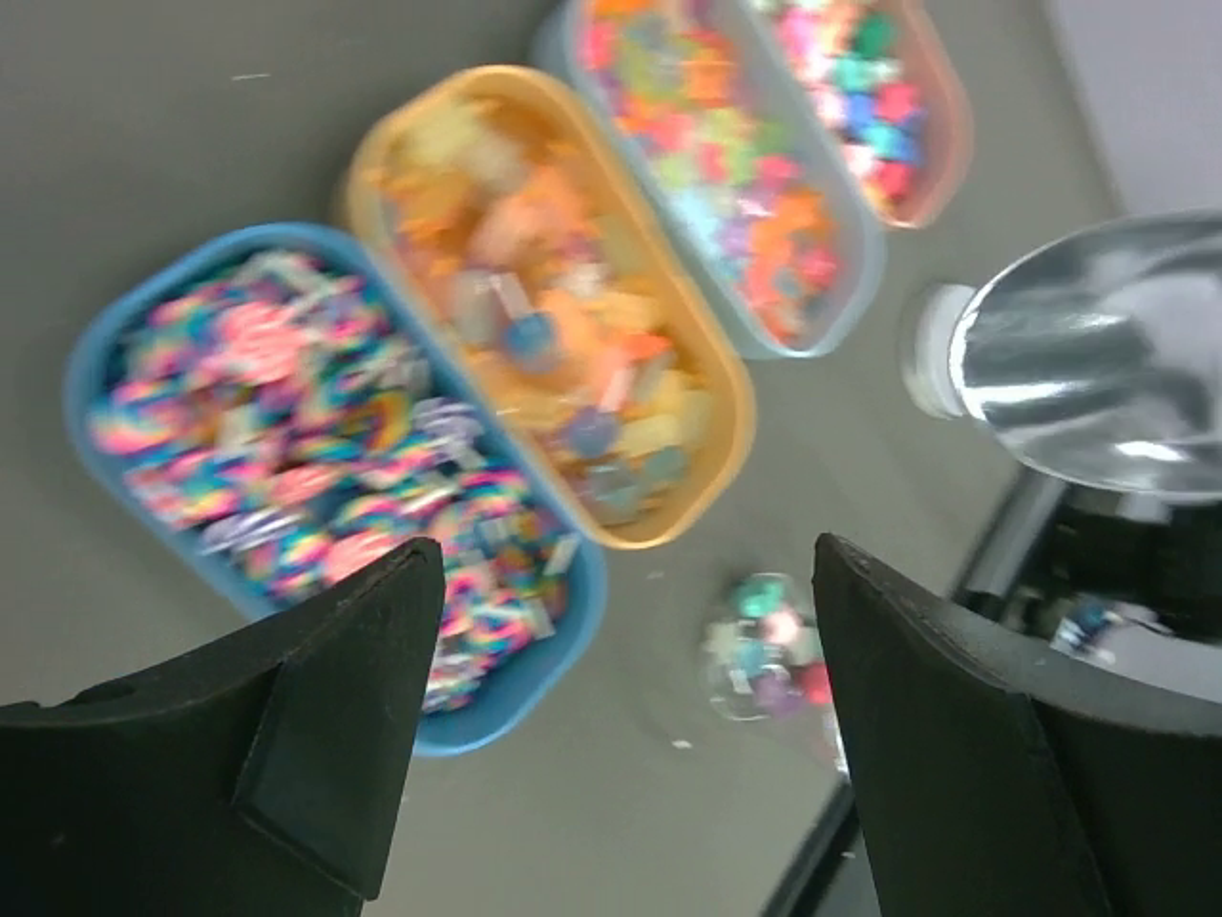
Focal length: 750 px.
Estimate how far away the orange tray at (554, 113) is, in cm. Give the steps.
Actual span ≈ 19.4 cm
Edge pixels: (413, 99), (720, 489)
Span in the image = √((720 − 413)² + (489 − 99)²) = 496 px
Depth = focal length × actual span ÷ span in the image = 750 × 19.4 ÷ 496 = 29.3 cm
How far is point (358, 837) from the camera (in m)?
0.10
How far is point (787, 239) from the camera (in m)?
0.38
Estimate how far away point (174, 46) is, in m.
0.24
